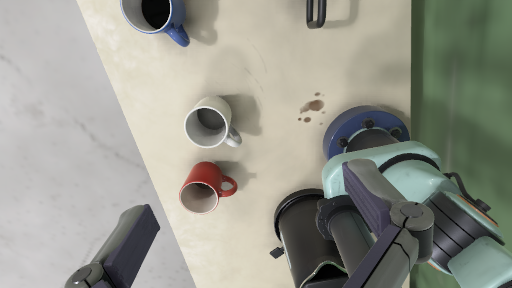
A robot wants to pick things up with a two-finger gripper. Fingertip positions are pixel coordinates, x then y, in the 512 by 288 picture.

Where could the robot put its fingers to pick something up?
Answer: [[194, 103], [232, 123]]

